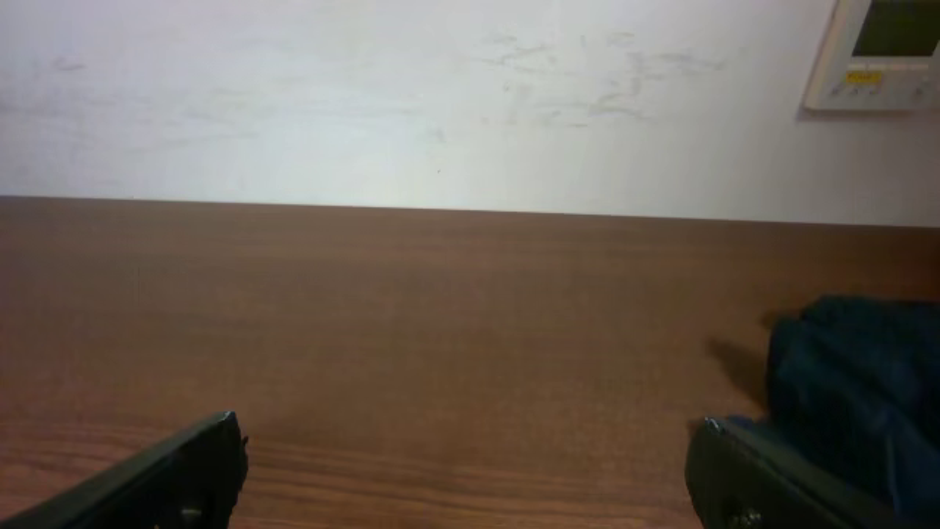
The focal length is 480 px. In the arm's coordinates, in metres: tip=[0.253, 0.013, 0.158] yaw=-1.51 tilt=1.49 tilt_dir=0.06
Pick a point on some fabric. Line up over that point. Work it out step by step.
Fabric: at (854, 362)
Spot straight below the gripper: below the picture
Offset right in the picture ≈ 0.247 m
Offset up in the picture ≈ 0.165 m
Picture right, in the arm's axes = (cos(yaw), sin(yaw)) = (cos(-1.51), sin(-1.51)) = (0.061, -0.998)
Picture up, in the arm's axes = (-sin(yaw), cos(yaw)) = (0.998, 0.061)
Move = offset right × picture right + offset up × picture up = 0.247 × (0.061, -0.998) + 0.165 × (0.998, 0.061) = (0.180, -0.236) m
Goal = tip + move = (0.253, 0.013) + (0.180, -0.236) = (0.433, -0.223) m
Distance to move = √(0.180² + (-0.236)²) = 0.297 m
Lined up before the move (within 0.02 m)? 0.297 ≥ 0.02, so no
